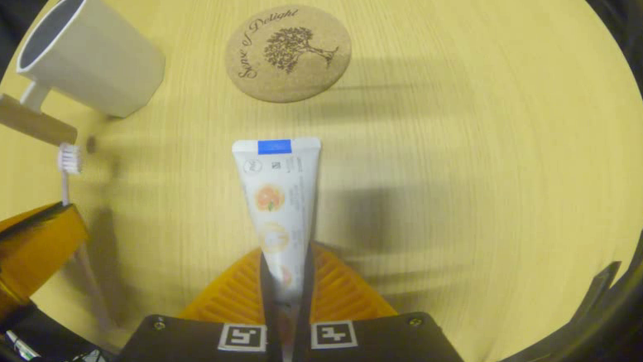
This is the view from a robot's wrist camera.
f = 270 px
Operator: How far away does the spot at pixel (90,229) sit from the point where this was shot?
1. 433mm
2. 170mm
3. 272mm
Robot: 2
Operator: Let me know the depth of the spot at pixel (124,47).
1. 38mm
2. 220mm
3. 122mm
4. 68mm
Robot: 3
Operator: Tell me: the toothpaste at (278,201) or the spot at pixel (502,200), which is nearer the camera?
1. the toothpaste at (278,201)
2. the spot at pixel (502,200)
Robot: 1
